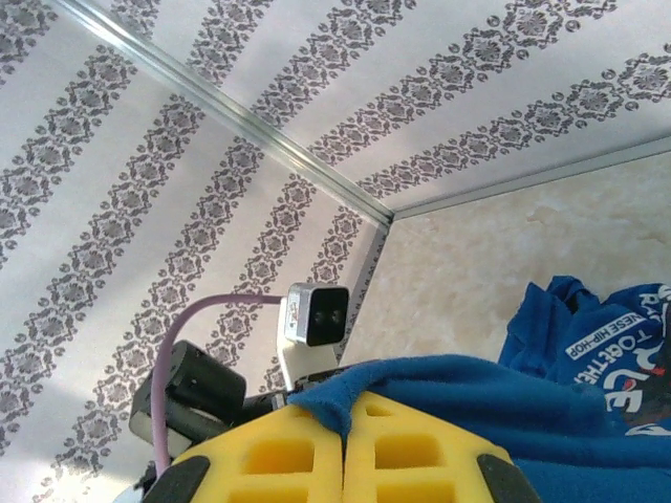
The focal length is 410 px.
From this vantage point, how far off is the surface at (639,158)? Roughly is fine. About 0.50 metres from the camera.
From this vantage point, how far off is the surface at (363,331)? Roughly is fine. About 0.80 metres from the camera.
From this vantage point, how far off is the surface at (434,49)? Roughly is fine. About 0.53 metres from the camera.
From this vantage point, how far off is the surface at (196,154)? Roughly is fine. About 0.78 metres from the camera.
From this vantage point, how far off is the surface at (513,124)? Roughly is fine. About 0.59 metres from the camera.
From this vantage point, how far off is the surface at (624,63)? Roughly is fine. About 0.45 metres from the camera.
